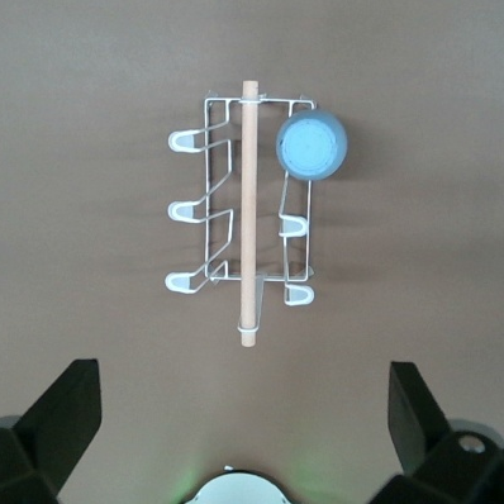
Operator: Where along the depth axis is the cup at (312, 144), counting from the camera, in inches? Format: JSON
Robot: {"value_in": 17.7}
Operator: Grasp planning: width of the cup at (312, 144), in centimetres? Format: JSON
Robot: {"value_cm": 6.6}
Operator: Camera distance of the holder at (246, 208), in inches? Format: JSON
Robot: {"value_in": 17.8}
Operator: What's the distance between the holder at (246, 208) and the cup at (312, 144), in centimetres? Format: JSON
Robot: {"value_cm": 8.3}
